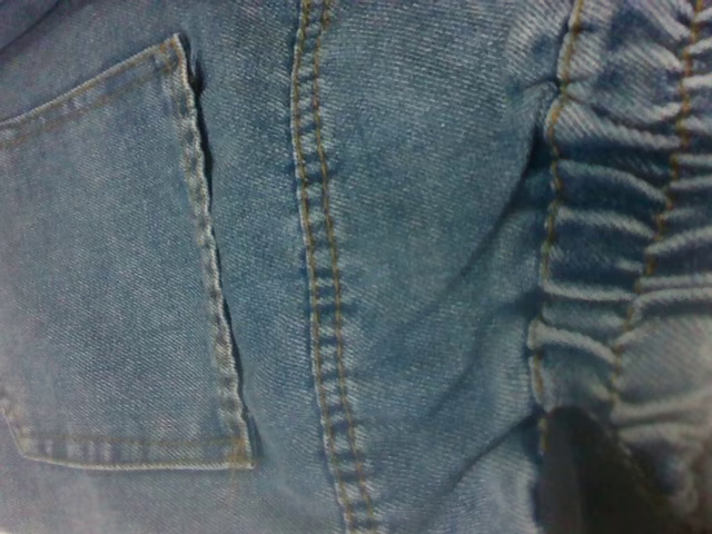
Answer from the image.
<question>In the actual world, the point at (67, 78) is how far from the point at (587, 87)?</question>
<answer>148 millimetres.</answer>
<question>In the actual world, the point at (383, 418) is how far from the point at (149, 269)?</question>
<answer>83 millimetres.</answer>
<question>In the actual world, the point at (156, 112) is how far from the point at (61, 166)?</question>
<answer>45 millimetres.</answer>
